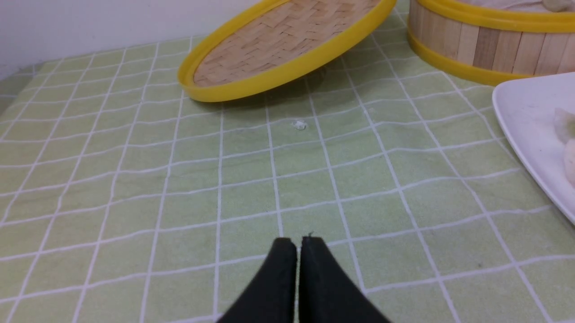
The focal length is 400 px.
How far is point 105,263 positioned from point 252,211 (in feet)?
0.380

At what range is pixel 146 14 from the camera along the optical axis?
593 mm

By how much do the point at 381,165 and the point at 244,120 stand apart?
0.157 meters

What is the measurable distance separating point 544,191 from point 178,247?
0.265m

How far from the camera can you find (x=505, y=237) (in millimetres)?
274

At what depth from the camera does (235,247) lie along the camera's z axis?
301 mm

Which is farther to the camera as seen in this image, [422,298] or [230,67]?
[230,67]

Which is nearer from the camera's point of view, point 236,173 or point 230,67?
point 236,173

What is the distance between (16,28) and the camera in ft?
1.950

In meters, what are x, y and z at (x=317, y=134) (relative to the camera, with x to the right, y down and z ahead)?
(0.027, -0.031, 0.389)

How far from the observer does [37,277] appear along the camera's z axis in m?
0.304

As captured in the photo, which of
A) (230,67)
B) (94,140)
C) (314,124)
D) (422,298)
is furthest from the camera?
(230,67)

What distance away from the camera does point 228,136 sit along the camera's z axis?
1.340ft

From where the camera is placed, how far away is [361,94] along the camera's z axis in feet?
1.410

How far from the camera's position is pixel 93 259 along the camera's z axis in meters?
0.310

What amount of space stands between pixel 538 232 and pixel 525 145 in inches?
3.25

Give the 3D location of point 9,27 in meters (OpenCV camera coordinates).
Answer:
(-0.409, -0.204, 0.593)

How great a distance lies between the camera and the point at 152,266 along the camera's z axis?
299 mm

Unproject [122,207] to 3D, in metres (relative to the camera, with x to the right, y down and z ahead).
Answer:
(-0.144, 0.035, 0.350)

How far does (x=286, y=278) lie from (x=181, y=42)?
1.880 feet

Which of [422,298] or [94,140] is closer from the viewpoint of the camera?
[422,298]

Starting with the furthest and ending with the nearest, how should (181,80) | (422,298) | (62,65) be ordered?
1. (62,65)
2. (181,80)
3. (422,298)

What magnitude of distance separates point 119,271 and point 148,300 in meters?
0.039
